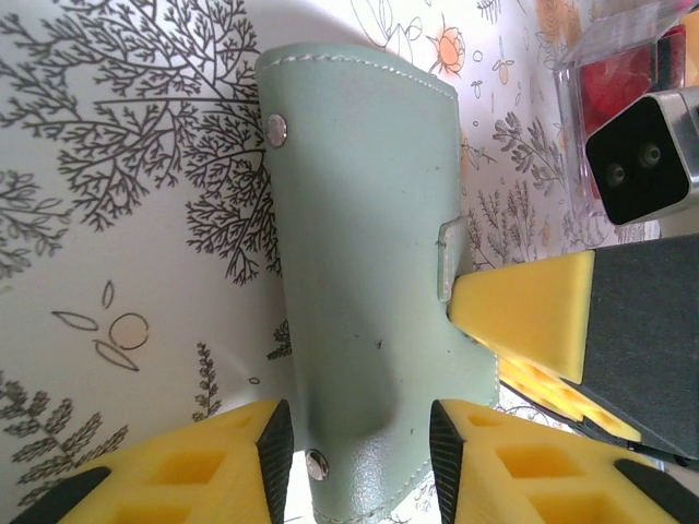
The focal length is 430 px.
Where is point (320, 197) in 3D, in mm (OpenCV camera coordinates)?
(-7, -13, 87)

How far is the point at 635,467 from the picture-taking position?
6.1cm

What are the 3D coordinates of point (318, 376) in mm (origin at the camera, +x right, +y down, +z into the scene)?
(-8, 24, 91)

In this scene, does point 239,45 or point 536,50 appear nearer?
point 239,45

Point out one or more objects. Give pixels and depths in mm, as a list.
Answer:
- card holder [360,251]: 92 mm

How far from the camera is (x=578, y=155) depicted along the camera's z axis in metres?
0.275

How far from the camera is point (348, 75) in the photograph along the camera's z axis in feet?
0.289

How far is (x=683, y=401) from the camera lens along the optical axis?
101 mm

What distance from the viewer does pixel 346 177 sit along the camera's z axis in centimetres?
8.9

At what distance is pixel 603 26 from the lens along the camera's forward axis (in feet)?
0.890

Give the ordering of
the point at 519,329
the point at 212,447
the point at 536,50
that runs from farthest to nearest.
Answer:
the point at 536,50, the point at 519,329, the point at 212,447

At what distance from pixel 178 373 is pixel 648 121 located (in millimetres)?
177

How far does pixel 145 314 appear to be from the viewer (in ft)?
0.279

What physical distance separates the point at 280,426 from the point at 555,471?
49mm

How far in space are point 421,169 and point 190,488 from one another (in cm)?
8.5

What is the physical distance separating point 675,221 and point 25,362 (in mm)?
207

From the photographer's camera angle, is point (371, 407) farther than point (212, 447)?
Yes

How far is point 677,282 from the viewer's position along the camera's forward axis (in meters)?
0.105
